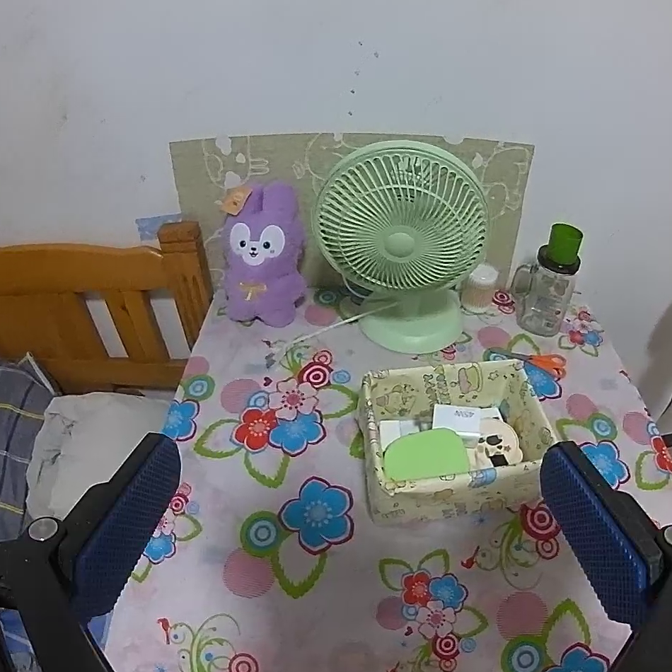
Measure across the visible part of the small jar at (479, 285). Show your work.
Physical size ≈ 8.5 cm
Edge pixels: (470, 310), (488, 265)
Apparent size = √((488 − 470)² + (310 − 265)²) = 48 px
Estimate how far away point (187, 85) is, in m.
0.562
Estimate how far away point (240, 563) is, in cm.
39.8
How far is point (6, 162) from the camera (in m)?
0.590
